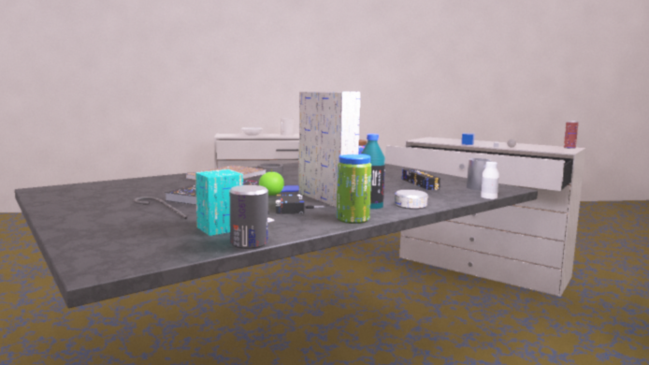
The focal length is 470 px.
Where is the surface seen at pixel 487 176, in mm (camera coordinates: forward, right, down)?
(1360, 465, -18)

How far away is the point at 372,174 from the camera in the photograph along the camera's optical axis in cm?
119.9

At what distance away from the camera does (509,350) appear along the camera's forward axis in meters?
1.771

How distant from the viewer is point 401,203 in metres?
1.230

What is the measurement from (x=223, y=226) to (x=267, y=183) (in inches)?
13.79

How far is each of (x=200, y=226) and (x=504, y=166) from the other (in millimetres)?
1520

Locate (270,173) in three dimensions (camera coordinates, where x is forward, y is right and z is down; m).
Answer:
(1.332, -0.154, -0.026)

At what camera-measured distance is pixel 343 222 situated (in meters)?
1.085

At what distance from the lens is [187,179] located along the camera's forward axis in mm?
1573

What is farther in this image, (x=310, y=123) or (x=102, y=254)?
(x=310, y=123)

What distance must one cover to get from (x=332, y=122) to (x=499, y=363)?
3.591 feet

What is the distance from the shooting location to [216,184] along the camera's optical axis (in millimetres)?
953

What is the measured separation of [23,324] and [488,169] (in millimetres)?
1843

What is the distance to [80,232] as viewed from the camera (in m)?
0.966

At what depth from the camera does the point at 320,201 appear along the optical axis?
1.287m

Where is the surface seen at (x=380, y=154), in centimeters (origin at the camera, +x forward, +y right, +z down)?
(120.0, 14.1, -7.1)

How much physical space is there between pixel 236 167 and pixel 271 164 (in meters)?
0.136

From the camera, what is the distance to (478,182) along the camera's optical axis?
1.479 metres

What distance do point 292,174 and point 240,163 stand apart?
1.245 metres
